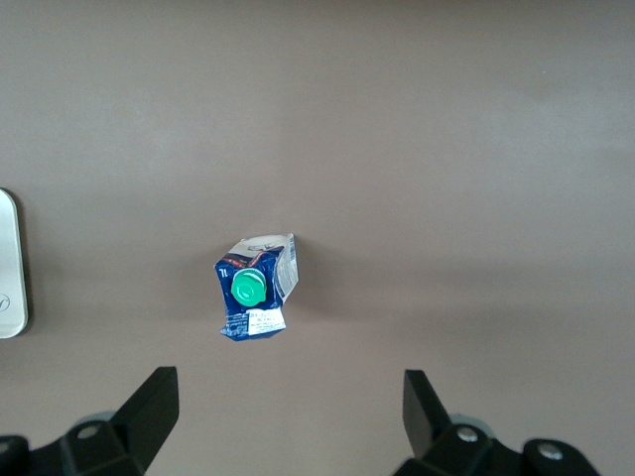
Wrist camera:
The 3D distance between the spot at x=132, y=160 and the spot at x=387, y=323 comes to 42.9 cm.
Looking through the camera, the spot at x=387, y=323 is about 56.4 cm away.
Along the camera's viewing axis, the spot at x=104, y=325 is 56.3 cm out.
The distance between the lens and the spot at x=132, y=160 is 52.8 cm.
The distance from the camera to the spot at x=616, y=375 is 57.7 cm.
